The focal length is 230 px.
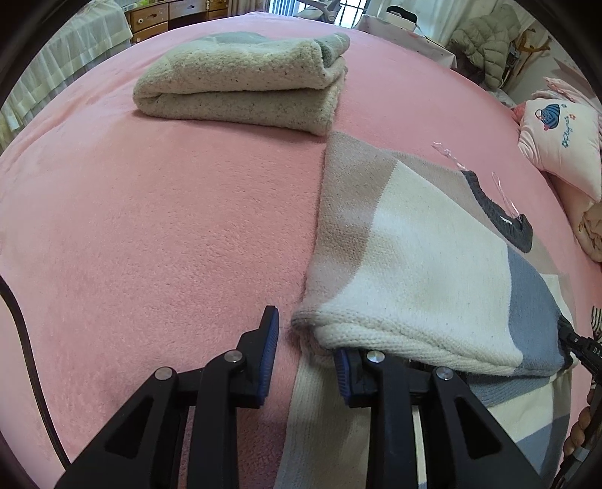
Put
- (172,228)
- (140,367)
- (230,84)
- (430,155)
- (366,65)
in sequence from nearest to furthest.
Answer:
(140,367)
(172,228)
(230,84)
(430,155)
(366,65)

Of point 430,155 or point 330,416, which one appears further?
point 430,155

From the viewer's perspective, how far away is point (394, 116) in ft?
0.822

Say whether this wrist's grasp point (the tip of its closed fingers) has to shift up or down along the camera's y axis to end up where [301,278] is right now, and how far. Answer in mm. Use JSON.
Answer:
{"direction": "up", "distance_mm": 22}

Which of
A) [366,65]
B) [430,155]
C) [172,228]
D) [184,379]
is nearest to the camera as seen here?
[184,379]

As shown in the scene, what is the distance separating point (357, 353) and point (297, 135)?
183mm

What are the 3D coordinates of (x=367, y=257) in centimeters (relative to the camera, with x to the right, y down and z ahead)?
(3.6, 0.1, 12.1)

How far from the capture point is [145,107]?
6.86 inches

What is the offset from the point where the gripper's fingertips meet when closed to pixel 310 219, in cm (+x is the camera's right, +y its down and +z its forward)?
(0.7, -5.8, 1.7)

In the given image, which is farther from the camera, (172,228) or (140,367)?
(172,228)

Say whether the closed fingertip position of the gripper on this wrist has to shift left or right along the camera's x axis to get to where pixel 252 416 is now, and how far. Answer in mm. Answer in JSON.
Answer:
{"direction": "left", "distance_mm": 23}

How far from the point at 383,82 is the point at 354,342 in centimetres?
43.8

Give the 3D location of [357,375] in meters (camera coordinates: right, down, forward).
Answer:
(0.020, 0.043, 0.073)

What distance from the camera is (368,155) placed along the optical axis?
173mm

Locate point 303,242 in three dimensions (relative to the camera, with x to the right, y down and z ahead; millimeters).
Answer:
(2, -8, 139)

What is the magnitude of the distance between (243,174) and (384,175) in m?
0.106

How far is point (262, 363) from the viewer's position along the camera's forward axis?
77mm

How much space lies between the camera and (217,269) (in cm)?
12.3

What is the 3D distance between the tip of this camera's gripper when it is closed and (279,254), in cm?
3.7

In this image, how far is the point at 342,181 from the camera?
0.153 m

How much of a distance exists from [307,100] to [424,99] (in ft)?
1.071

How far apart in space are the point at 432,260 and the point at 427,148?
183 mm

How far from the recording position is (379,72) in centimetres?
34.4

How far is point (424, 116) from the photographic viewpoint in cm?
28.1

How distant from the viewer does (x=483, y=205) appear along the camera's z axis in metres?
0.200

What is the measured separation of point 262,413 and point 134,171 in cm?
18.8
